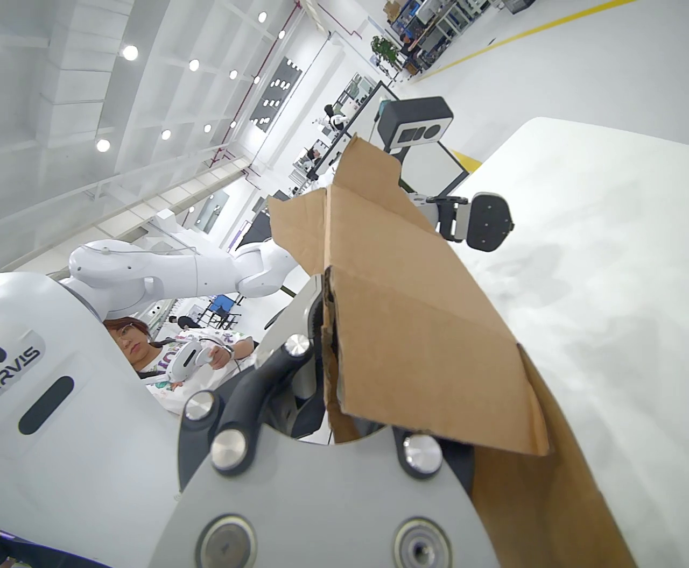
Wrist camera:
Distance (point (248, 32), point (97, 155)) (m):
3.7
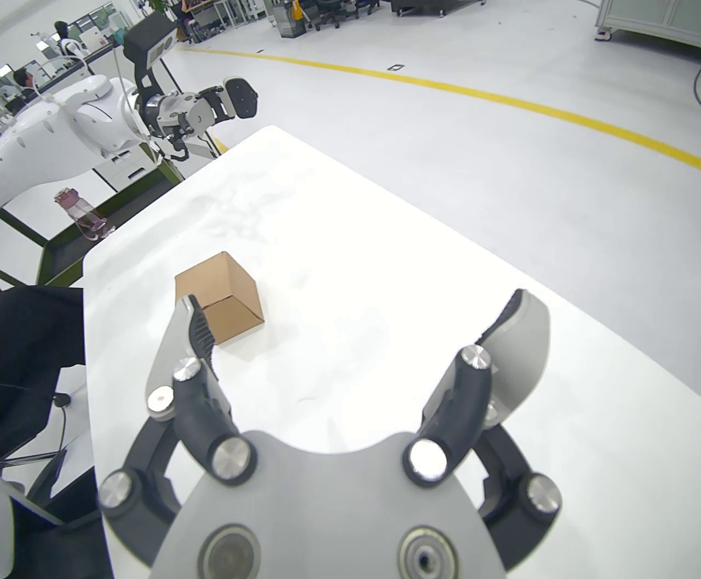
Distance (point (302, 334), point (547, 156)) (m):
1.5
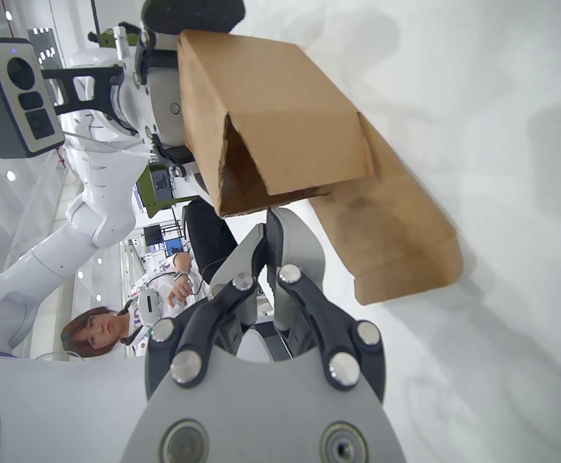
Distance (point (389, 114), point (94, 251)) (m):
0.6
